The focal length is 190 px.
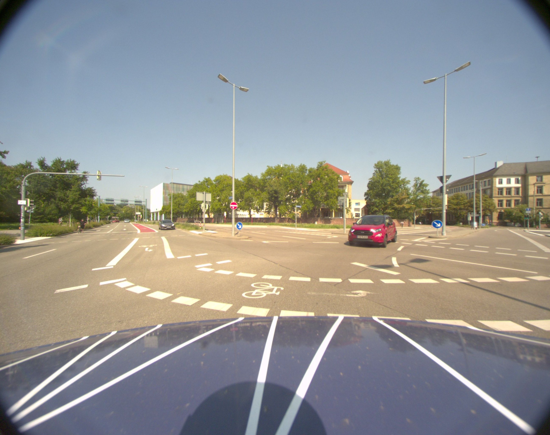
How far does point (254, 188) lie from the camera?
65.2 meters

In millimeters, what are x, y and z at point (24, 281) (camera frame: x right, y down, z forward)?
(-7081, 1744, 5438)

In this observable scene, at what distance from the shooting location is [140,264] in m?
7.21

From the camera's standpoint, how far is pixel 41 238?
16954mm

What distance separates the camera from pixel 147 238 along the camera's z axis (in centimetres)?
1688

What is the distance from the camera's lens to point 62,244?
13452 millimetres

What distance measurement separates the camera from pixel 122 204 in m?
55.9

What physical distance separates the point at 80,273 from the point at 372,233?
11.6 m

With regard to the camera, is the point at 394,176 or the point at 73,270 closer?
the point at 73,270

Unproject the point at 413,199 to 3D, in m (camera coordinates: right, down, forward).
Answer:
(43.16, -6.35, 60.65)

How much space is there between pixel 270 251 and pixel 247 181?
5515 centimetres

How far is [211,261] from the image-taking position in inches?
296

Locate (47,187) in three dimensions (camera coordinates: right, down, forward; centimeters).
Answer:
(-5917, -825, 5000)

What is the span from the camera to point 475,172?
105 ft

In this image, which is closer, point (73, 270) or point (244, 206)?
point (73, 270)

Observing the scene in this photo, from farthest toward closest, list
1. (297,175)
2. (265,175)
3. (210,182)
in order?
(210,182)
(297,175)
(265,175)

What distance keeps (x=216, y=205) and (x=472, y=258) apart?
6459 centimetres

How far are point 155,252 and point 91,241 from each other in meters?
9.62

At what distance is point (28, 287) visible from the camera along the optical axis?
16.2 ft

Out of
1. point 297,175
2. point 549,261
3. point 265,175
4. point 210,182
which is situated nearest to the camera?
point 549,261

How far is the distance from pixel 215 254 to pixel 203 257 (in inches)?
28.8

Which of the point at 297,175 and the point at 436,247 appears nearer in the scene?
the point at 436,247

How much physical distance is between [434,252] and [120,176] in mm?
24165
